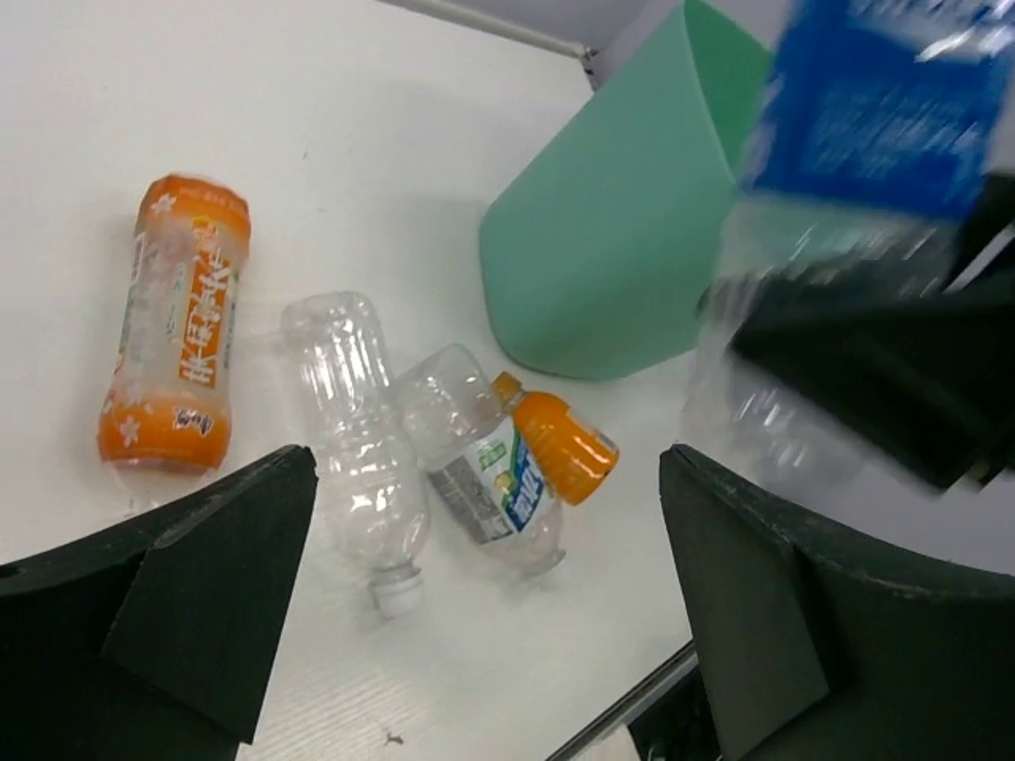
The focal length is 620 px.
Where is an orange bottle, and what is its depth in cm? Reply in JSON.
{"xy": [164, 420], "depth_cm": 31.7}
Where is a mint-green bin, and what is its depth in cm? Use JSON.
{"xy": [600, 241], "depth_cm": 45.3}
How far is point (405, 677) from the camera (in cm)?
40.7
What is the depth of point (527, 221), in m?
0.523
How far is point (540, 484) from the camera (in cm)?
45.1
